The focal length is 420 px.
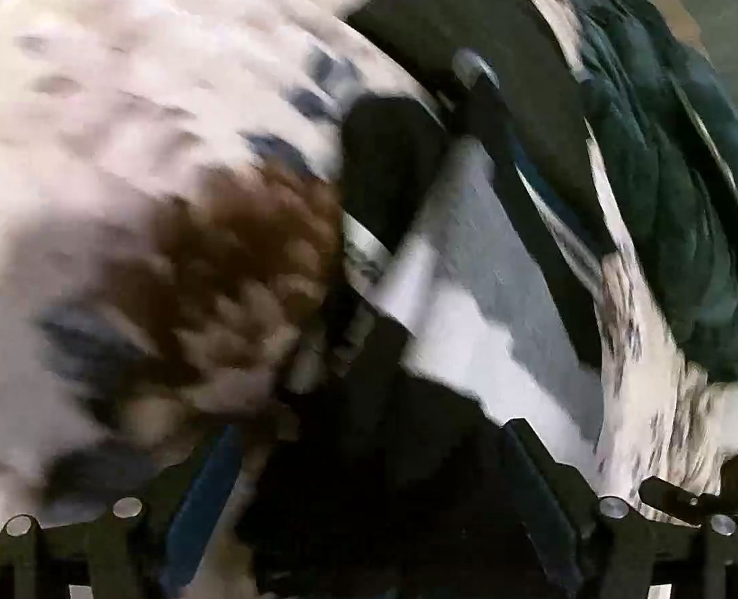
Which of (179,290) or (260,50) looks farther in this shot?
(260,50)

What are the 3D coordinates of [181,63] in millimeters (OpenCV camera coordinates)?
(-80, -102, 144)

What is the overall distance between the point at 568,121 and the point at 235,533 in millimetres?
425

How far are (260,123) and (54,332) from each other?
0.120m

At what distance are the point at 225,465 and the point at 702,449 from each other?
0.875 metres

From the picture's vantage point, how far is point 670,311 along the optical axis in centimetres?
58.1

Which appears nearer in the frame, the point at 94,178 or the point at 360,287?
the point at 94,178

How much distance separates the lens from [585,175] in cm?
34.2

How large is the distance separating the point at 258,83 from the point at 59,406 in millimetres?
157

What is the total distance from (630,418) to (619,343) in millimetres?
100

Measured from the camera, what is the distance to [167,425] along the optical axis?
12.2 cm

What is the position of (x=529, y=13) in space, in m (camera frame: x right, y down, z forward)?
(0.168, -0.303, 0.337)

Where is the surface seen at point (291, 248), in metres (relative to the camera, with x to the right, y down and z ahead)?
(-0.032, -0.021, 0.168)

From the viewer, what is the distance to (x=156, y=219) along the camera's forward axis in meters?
0.132

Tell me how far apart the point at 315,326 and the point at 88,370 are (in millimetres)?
91

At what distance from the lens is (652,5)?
0.647 meters

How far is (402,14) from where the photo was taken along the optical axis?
224 millimetres

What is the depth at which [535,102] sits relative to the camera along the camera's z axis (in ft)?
0.974

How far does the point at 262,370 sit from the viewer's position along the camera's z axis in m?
0.150

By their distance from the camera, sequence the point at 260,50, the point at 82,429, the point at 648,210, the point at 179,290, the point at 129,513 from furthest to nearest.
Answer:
the point at 648,210 > the point at 260,50 > the point at 179,290 > the point at 82,429 > the point at 129,513

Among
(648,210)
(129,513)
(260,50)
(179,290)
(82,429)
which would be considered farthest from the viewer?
(648,210)

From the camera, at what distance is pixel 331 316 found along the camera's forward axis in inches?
6.86

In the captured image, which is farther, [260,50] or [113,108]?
[260,50]
